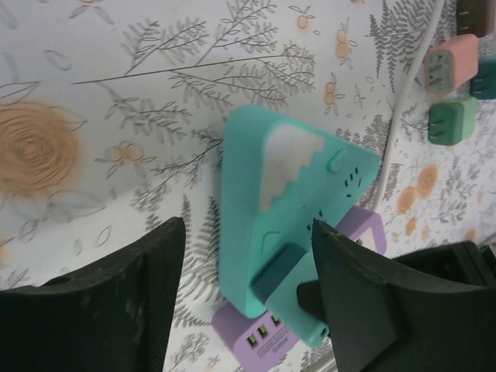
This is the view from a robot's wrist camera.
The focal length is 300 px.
Q1. Suppose you stand behind the camera facing the same way. Which shoulder, left or right, is the green adapter near (452, 120) farther from?
A1. Left

Q2. If this image is rotated 90 degrees clockwise, would the green adapter near (452, 120) end up below or above the gripper?
A2. Below

